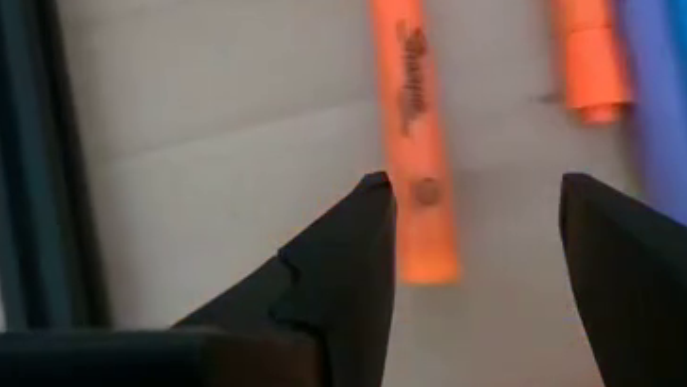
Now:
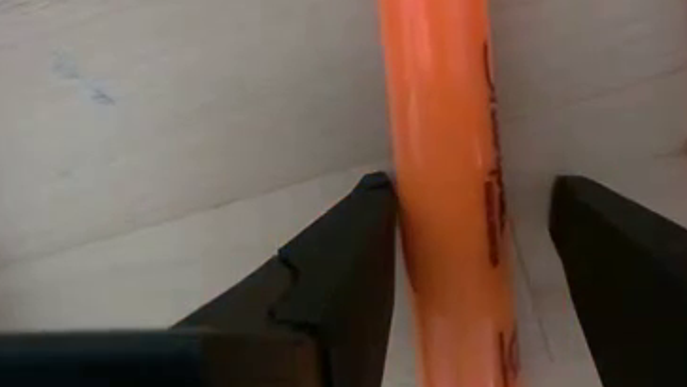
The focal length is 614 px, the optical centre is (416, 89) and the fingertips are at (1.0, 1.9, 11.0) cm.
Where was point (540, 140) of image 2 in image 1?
[458, 88]
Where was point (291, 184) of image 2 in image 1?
[317, 111]
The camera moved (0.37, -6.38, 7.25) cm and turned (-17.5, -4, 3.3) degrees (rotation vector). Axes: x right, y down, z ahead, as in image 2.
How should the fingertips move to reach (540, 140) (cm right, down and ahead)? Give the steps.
Same point in image 1: (458, 88)
Lens distortion: small
Corrected for the turn = (458, 88) rotated by (17.5, 4, -3.3) degrees = (499, -110)
Shift in y = -110 - 140 = -250 px
Pixels from centre = -110 - 89 = -199 px
Depth = (focal length * move down - pixels from centre * move ahead) / shift = (614 * (-6.38) - (-199) * 7.25) / (-250) = (-3917.32 - (-1442.75)) / (-250) = -2474.57 / (-250) = 9.9 cm
Right of the camera = (x - centre x) * depth / focal length = (540 - 416) * 9.9 / 614 = 2.0 cm
Down from the camera = (y - centre y) * depth / focal length = (140 - 89) * 9.9 / 614 = 0.8 cm
From the fingertips = (right, down, depth) - fingertips = (2.0, 0.8, 9.9) - (1.0, 1.9, 11.0) = (1.0, -1.1, -1.1) cm
Would closing now pinch that exact spot? maybe
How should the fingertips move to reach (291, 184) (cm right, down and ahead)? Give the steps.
Same point in image 1: (317, 111)
Lens distortion: small
Corrected for the turn = (317, 111) rotated by (17.5, 4, -3.3) degrees = (354, -75)
Shift in y = -75 - 184 = -259 px
Pixels from centre = -75 - 89 = -164 px
Depth = (focal length * move down - pixels from centre * move ahead) / shift = (614 * (-6.38) - (-164) * 7.25) / (-259) = (-3917.32 - (-1189)) / (-259) = -2728.32 / (-259) = 10.5 cm
Right of the camera = (x - centre x) * depth / focal length = (291 - 416) * 10.5 / 614 = -2.1 cm
Down from the camera = (y - centre y) * depth / focal length = (184 - 89) * 10.5 / 614 = 1.6 cm
From the fingertips = (right, down, depth) - fingertips = (-2.1, 1.6, 10.5) - (1.0, 1.9, 11.0) = (-3.1, -0.3, -0.5) cm
Would closing now pinch that exact spot? maybe
